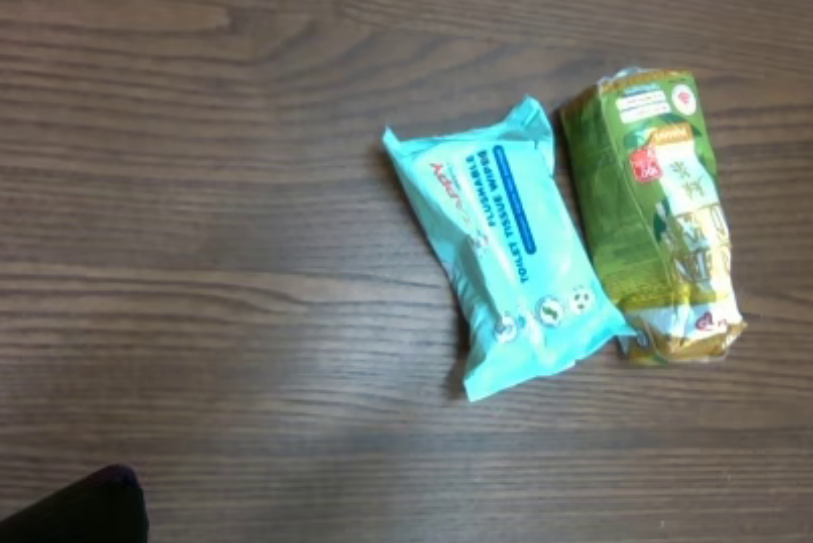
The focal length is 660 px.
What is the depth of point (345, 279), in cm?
29.9
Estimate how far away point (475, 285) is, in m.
0.29
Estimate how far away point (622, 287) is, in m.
0.31
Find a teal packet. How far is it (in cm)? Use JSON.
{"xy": [543, 317], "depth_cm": 28.6}
